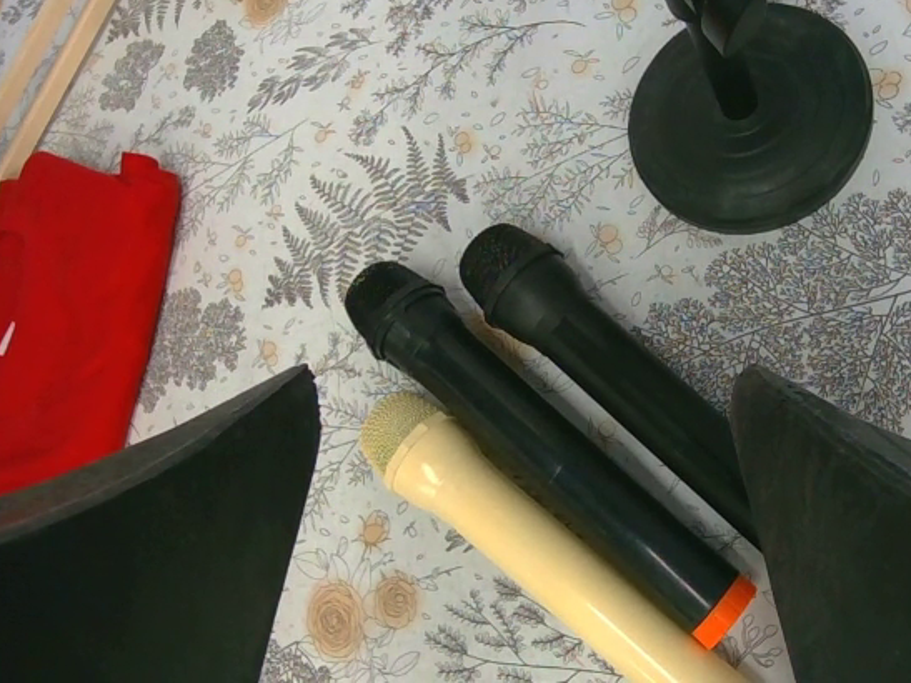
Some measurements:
**Based on this wrist cam shot, is the cream microphone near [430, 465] left of where the TCP is now?
[A] Yes
[B] No**
A

**Based on this wrist cam shot, is the stand near [753, 99] left of where the TCP is now?
[A] Yes
[B] No**
B

**Based on this wrist cam shot, is the mic near [405, 317] left of where the TCP is now?
[A] No
[B] Yes**
B

